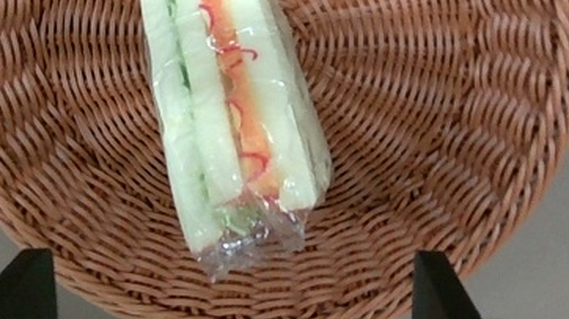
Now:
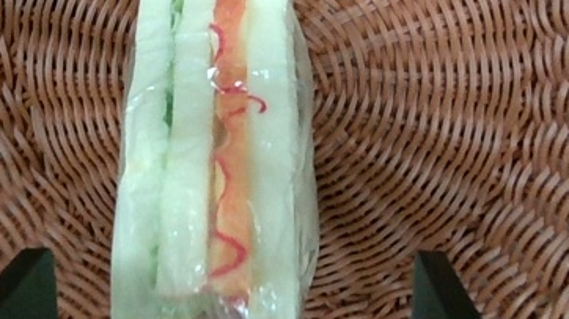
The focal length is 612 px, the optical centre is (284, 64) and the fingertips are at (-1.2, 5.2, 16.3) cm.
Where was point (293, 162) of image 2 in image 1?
[287, 88]
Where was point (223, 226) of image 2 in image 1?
[247, 147]
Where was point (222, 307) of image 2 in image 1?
[261, 201]
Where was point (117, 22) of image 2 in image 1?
[125, 28]
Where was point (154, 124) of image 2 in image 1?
[177, 89]
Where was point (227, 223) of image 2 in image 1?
[249, 144]
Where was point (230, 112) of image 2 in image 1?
[231, 65]
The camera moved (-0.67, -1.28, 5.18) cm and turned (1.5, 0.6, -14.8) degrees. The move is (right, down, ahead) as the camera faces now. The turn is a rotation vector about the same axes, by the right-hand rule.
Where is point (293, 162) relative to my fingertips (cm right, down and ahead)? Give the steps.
Same point in image 1: (287, 88)
Lens distortion: small
Without the rotation = (287, 88) rotated by (-1.5, -0.6, 14.8) degrees = (272, 103)
Parallax in y = 103 - 162 = -59 px
Pixels from centre = 103 - 64 = 39 px
Depth = (focal length * move down - pixels from centre * move ahead) / parallax = (612 * (-1.28) - 39 * 5.18) / (-59) = (-783.36 - 202.02) / (-59) = -985.38 / (-59) = 16.7 cm
Right of the camera = (x - centre x) * depth / focal length = (293 - 284) * 16.7 / 612 = 0.2 cm
Down from the camera = (y - centre y) * depth / focal length = (162 - 64) * 16.7 / 612 = 2.7 cm
Offset = (right, down, depth) - fingertips = (0.2, 2.7, 16.7) - (-1.2, 5.2, 16.3) = (1.4, -2.5, 0.4) cm
Between the fingers? no
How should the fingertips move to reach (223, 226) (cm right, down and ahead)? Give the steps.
Same point in image 1: (247, 147)
Lens distortion: small
Without the rotation = (247, 147) rotated by (-1.5, -0.6, 14.8) degrees = (218, 150)
Parallax in y = 150 - 226 = -76 px
Pixels from centre = 150 - 64 = 86 px
Depth = (focal length * move down - pixels from centre * move ahead) / parallax = (612 * (-1.28) - 86 * 5.18) / (-76) = (-783.36 - 445.48) / (-76) = -1228.84 / (-76) = 16.2 cm
Right of the camera = (x - centre x) * depth / focal length = (223 - 284) * 16.2 / 612 = -1.6 cm
Down from the camera = (y - centre y) * depth / focal length = (226 - 64) * 16.2 / 612 = 4.3 cm
Offset = (right, down, depth) - fingertips = (-1.6, 4.3, 16.2) - (-1.2, 5.2, 16.3) = (-0.4, -0.9, -0.1) cm
Between the fingers? yes
